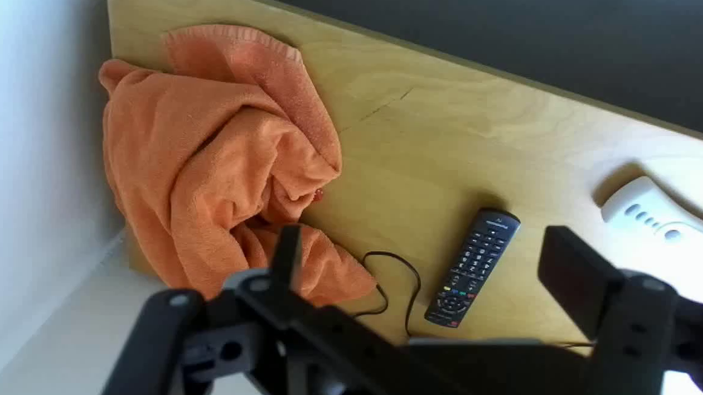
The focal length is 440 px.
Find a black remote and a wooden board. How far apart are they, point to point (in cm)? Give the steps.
Black remote: at (494, 225), depth ≈ 52.4 cm
Wooden board: at (465, 140), depth ≈ 49.1 cm
Difference in the image plane ≈ 10.6 cm
Depth difference = 52.4 − 49.1 = 3.3 cm
Straight-line distance = √(difference in the image plane² + depth difference²) = √(10.6² + 3.3²) = 11.1 cm
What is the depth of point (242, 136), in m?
0.461
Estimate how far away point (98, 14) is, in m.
0.537
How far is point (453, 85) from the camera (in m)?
0.457
